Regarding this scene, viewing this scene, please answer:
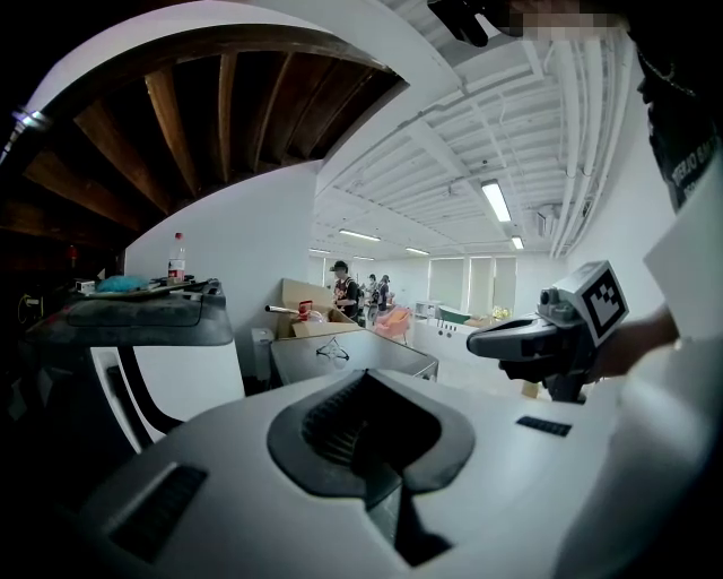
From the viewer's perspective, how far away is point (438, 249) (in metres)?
6.124

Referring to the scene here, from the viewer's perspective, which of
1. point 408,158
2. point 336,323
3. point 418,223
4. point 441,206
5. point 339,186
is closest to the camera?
point 336,323

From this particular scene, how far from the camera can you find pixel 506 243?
416.3 cm

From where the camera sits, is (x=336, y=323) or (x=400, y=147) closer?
(x=336, y=323)

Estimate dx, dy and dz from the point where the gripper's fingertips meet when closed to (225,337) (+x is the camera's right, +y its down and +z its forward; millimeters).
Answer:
(-400, 88, 291)

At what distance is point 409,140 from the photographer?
1.440 meters

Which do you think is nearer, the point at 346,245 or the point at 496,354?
the point at 496,354

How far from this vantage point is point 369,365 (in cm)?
61.3

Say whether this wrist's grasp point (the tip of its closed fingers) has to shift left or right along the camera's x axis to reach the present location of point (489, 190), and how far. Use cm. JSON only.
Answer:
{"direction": "right", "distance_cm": 144.7}

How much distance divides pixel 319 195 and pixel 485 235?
14.450 feet

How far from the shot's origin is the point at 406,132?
3.740 ft

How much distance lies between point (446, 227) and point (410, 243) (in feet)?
5.923

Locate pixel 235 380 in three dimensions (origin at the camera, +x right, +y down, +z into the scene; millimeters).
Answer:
(-394, 287, 418)

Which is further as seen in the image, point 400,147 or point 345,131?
point 400,147

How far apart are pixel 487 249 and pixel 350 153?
5892mm

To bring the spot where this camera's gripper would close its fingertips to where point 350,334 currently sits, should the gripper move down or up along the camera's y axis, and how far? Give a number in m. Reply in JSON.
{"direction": "down", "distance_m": 0.219}

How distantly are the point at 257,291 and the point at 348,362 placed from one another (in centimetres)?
135.9

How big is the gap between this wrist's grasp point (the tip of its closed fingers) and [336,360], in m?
0.596

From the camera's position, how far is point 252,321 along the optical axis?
1520 millimetres

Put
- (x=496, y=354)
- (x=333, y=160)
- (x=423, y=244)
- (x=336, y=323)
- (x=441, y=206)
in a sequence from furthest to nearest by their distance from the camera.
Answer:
(x=423, y=244) > (x=441, y=206) > (x=333, y=160) > (x=336, y=323) > (x=496, y=354)

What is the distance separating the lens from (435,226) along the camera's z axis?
13.572 ft

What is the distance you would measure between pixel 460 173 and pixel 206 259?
2745 millimetres

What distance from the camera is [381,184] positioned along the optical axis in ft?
8.096

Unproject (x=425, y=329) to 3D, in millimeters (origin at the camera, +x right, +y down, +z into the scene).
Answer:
(1512, 998, 3892)

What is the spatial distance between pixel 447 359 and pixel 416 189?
11.127 ft

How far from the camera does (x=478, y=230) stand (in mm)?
3785

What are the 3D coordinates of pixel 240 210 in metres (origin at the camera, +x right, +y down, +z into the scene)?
(-1.138, -0.720, 1.305)
